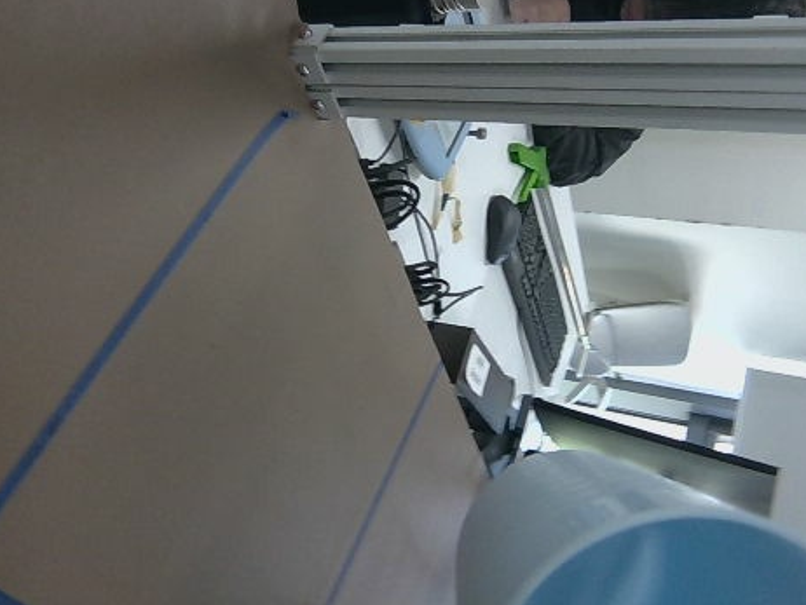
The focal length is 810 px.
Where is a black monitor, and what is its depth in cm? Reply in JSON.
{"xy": [742, 482], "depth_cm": 105.0}
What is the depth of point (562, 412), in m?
1.095
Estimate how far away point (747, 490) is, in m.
1.076
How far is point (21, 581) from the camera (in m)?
0.427
